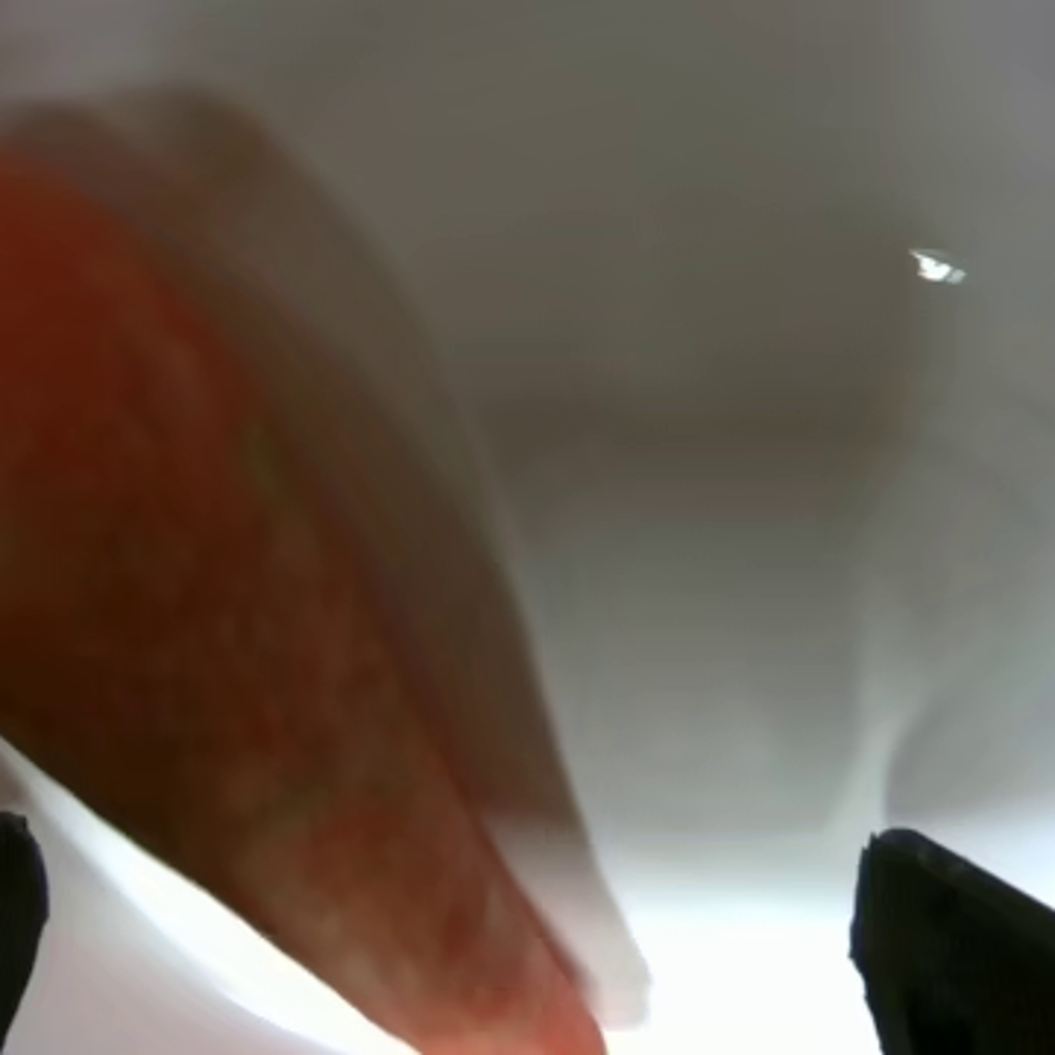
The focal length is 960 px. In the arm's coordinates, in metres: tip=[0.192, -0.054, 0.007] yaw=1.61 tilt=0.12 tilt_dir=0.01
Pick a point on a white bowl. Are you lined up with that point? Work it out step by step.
White bowl: pixel (822, 361)
Where the gripper would land: (442, 867)
Gap right in the picture ≈ 0.031 m
Gap up in the picture ≈ 0.049 m
Picture right, in the arm's axes = (cos(yaw), sin(yaw)) = (cos(1.61), sin(1.61)) = (-0.039, 0.999)
Picture up, in the arm's axes = (-sin(yaw), cos(yaw)) = (-0.999, -0.039)
Move = gap right * picture right + gap up * picture up = 0.031 * (-0.039, 0.999) + 0.049 * (-0.999, -0.039) = (-0.050, 0.029) m
New position = tip + move = (0.192, -0.054) + (-0.050, 0.029) = (0.142, -0.025) m
Distance to move = sqrt((-0.050)^2 + 0.029^2) = 0.058 m
Lined up (within 0.02 m)? 0.058 >= 0.02, so no
